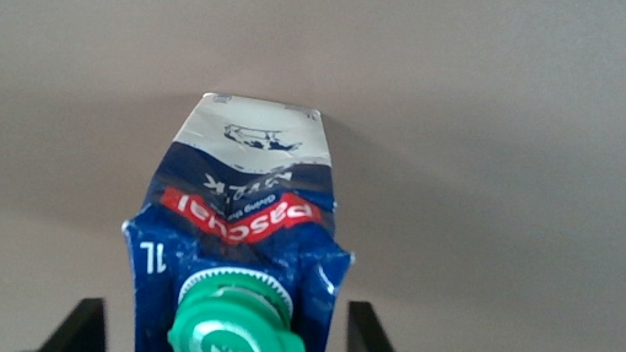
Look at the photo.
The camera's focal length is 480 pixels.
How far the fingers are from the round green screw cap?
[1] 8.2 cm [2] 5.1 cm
2
